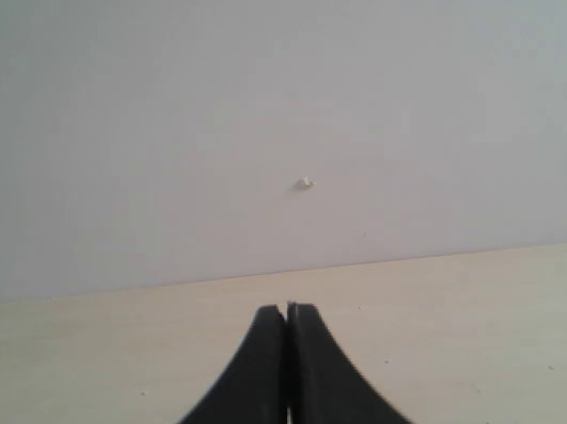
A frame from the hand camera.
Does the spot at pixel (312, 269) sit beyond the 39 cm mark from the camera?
Yep
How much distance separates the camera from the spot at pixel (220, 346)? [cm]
Roughly 56.3 cm
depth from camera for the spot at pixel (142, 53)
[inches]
Roughly 23.1 in
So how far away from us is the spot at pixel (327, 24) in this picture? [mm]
Roughly 608 mm
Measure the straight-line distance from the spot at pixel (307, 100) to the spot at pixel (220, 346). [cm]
Roughly 30.7 cm
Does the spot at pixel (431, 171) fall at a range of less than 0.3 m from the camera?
Nope
